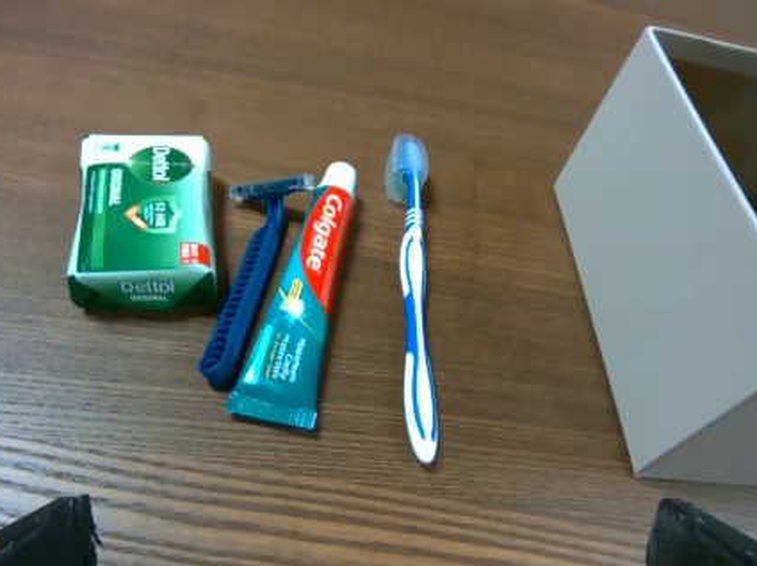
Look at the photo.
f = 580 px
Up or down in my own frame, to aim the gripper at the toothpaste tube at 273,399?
Down
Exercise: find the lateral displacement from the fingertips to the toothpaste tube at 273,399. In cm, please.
3.9 cm left
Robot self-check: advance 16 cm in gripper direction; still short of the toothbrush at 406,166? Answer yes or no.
Yes
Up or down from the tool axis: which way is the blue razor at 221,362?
Down
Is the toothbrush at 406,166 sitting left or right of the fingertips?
Right
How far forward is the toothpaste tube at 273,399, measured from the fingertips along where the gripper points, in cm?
11.9 cm
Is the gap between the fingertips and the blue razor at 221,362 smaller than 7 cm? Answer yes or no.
No
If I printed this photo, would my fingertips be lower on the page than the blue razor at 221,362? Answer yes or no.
Yes
